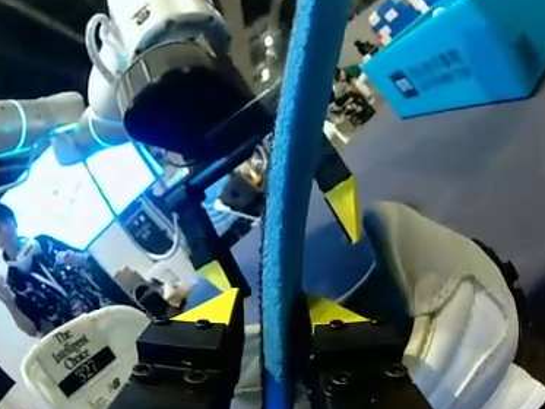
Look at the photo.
So which is further, the spot at (x=205, y=167) or the spot at (x=22, y=282)?

The spot at (x=22, y=282).

If I'm looking through this camera, how far away is the spot at (x=60, y=53) (centimeters)?

418 centimeters.

Tell me how far into the scene the spot at (x=66, y=222) sits, measured from the camera. (in centimeters)

158 centimeters.

